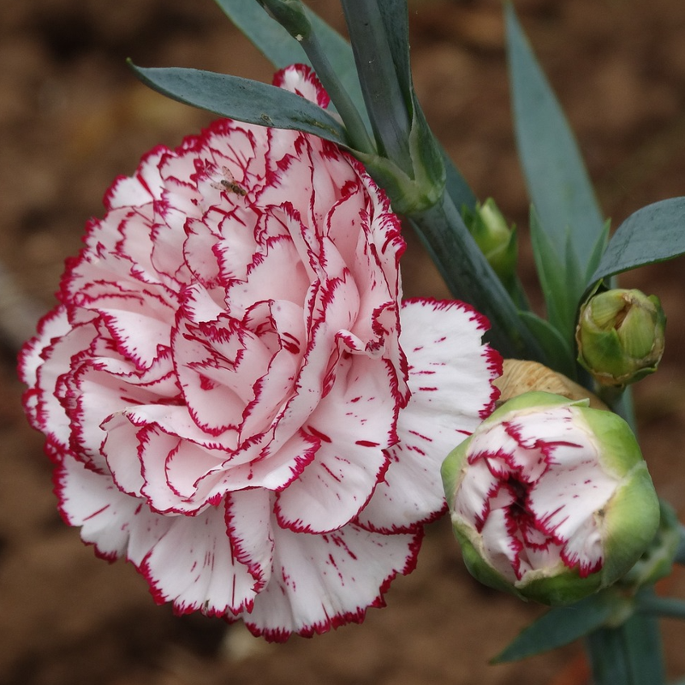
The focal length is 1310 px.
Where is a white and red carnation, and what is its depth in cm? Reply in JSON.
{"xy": [252, 381], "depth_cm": 14.5}
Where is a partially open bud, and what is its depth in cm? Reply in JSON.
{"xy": [550, 498], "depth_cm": 13.6}
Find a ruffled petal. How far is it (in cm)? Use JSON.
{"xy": [328, 580], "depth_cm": 15.2}
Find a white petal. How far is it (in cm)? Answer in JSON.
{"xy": [432, 410], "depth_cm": 14.5}
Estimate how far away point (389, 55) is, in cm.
14.1
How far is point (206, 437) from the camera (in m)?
0.148
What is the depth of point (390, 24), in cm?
14.1
